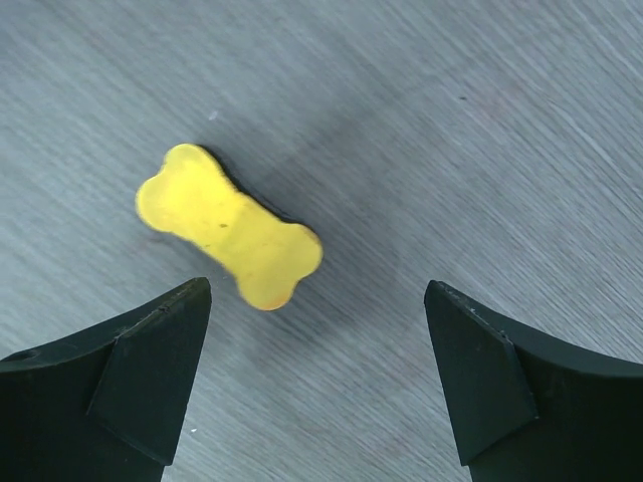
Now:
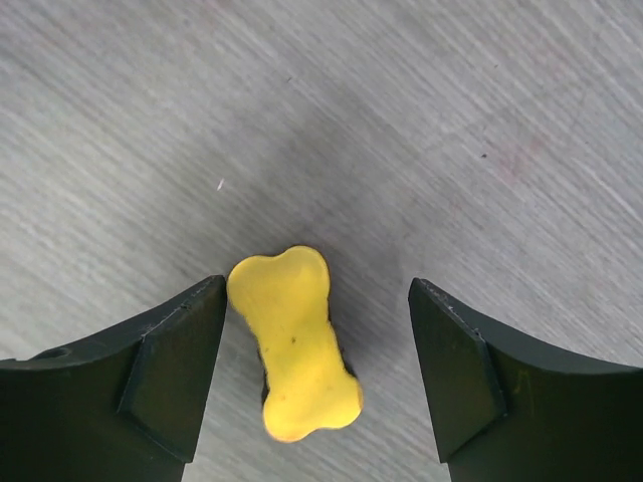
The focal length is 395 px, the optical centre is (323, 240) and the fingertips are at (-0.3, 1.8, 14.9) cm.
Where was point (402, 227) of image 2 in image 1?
[382, 163]
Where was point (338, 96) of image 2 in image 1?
[324, 36]
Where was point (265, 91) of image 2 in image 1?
[257, 29]
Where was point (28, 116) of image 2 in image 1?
[41, 45]
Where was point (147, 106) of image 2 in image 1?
[148, 39]
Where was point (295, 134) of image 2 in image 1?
[283, 70]
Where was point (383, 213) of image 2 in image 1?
[364, 149]
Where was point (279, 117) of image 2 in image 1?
[269, 54]
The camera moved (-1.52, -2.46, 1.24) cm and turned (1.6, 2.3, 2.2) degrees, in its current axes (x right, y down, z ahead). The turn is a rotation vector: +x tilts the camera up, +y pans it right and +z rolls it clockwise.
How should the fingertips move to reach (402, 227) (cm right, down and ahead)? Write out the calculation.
Match in image 1: (382, 163)
Lens distortion: small
Without the rotation = (382, 163) rotated by (-1.6, -2.3, -2.2) degrees = (363, 173)
Disparity in y = 173 - 227 = -54 px
Pixels from centre = 173 - 240 = -67 px
Depth = (focal length · move down - pixels from centre · move ahead) / disparity = (395 · (-2.46) - (-67) · 1.24) / (-54) = (-971.7 - (-83.08)) / (-54) = -888.62 / (-54) = 16.5 cm
Right of the camera = (x - centre x) · depth / focal length = (402 - 323) · 16.5 / 395 = 3.3 cm
Down from the camera = (y - centre y) · depth / focal length = (227 - 240) · 16.5 / 395 = -0.5 cm
From the fingertips = (right, down, depth) - fingertips = (3.3, -0.5, 16.5) - (-0.3, 1.8, 14.9) = (3.6, -2.3, 1.6) cm
Would closing now pinch that exact spot? no
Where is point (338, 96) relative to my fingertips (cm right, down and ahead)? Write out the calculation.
Match in image 1: (324, 36)
Lens distortion: small
Without the rotation = (324, 36) rotated by (-1.6, -2.3, -2.2) degrees = (301, 50)
Disparity in y = 50 - 96 = -46 px
Pixels from centre = 50 - 240 = -190 px
Depth = (focal length · move down - pixels from centre · move ahead) / disparity = (395 · (-2.46) - (-190) · 1.24) / (-46) = (-971.7 - (-235.6)) / (-46) = -736.1 / (-46) = 16.0 cm
Right of the camera = (x - centre x) · depth / focal length = (338 - 323) · 16.0 / 395 = 0.6 cm
Down from the camera = (y - centre y) · depth / focal length = (96 - 240) · 16.0 / 395 = -5.8 cm
From the fingertips = (right, down, depth) - fingertips = (0.6, -5.8, 16.0) - (-0.3, 1.8, 14.9) = (0.9, -7.6, 1.1) cm
Would closing now pinch that exact spot? no
